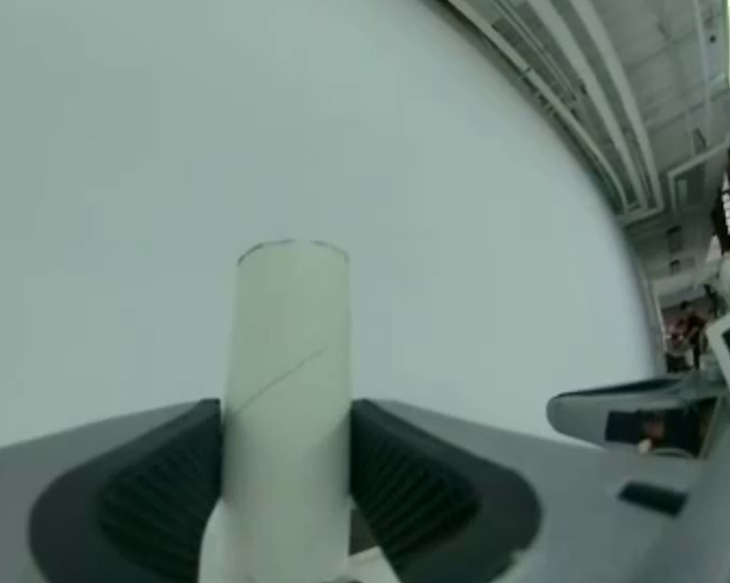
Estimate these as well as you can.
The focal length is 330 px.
The estimated depth of pixel column 59, row 196 from the camera is 7.0 in.
The 3D distance between the bare cardboard tube at column 293, row 380 and pixel column 157, row 274 comes to 7.5 in.
distance from pixel column 9, row 358 to pixel column 475, row 122 is roughly 39.0 in
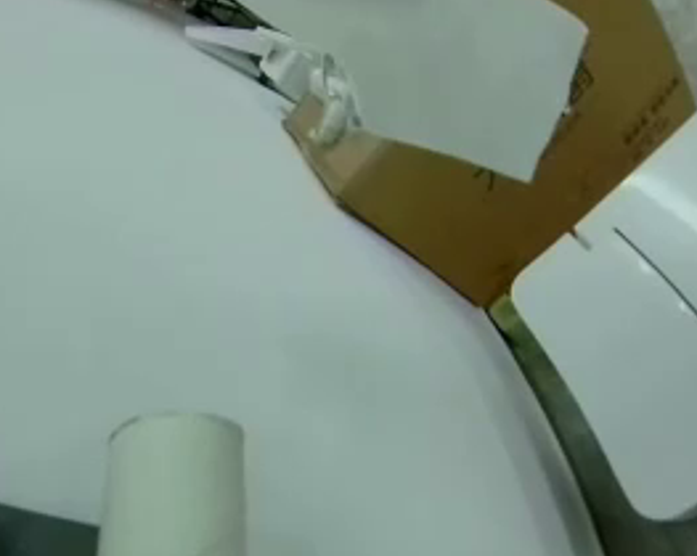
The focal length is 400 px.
The estimated depth of pixel column 205, row 133 from the camera is 26.1 in.
The 3D distance between pixel column 170, row 139 and pixel column 221, row 483 comes to 22.7 in.
distance from pixel column 205, row 133 to pixel column 208, row 123 is roughly 2.8 in
